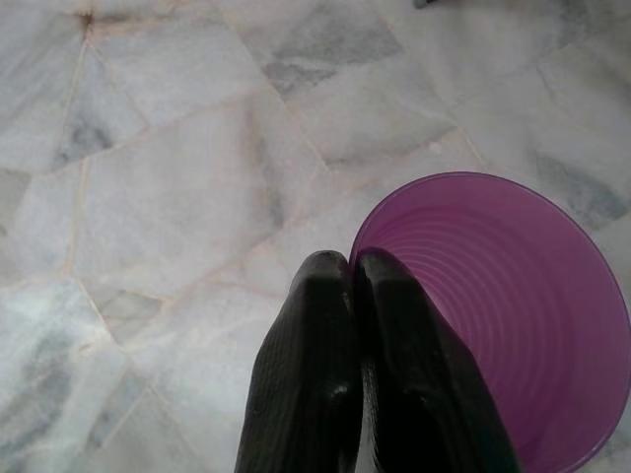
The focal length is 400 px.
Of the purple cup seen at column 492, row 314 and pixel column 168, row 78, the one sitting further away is pixel column 168, row 78.
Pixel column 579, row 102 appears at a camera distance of 80.1 cm.
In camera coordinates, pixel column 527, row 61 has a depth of 80.9 cm.
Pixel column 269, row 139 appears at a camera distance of 75.7 cm.
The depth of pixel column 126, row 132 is 75.9 cm.
